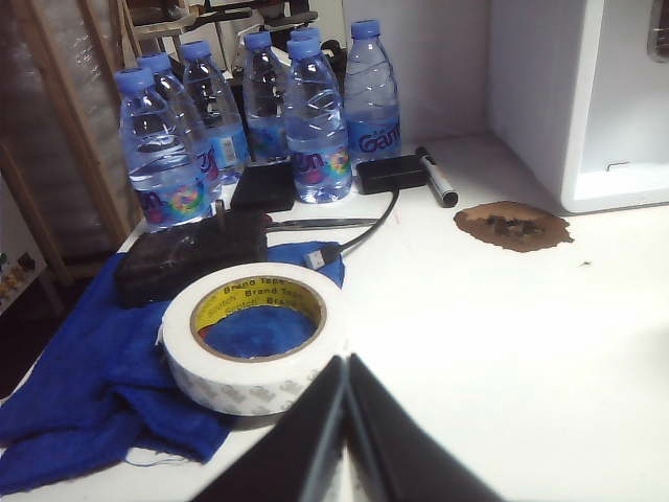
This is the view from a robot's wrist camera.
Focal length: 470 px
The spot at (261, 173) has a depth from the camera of twenty-three inches.
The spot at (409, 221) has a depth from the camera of eighteen inches.
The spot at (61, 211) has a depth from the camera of seventy inches.
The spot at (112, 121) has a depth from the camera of seventy-two inches.
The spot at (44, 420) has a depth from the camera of twelve inches.
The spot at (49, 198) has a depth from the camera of sixty-nine inches.
